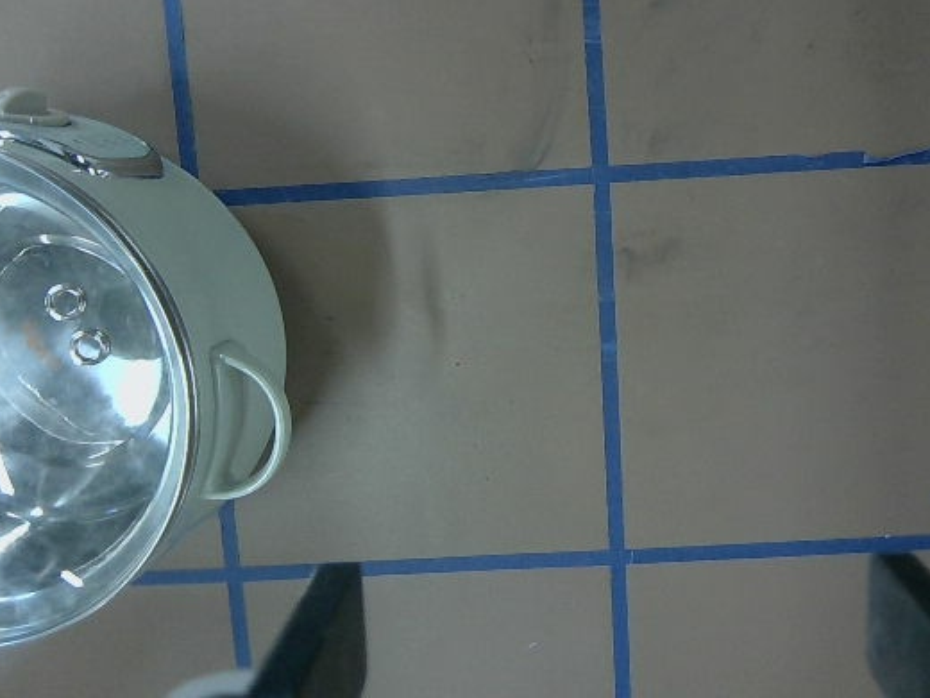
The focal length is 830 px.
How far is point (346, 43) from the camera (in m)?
0.479
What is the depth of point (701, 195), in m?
0.485
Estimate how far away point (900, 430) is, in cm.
50.1
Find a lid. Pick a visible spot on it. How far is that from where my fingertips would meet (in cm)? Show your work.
Where the fingertips would meet: pixel (610, 573), depth ≈ 16.0 cm
Lid: pixel (81, 421), depth ≈ 44.7 cm
Ahead = object depth - fingertip depth = 44.7 - 16.0 = 28.7 cm
Right of the fingertips ≈ -26.8 cm
Down from the fingertips ≈ 2.6 cm
Straight-line distance = sqrt(ahead^2 + right^2 + down^2) = sqrt(28.7^2 + (-26.8)^2 + 2.6^2) = 39.4 cm
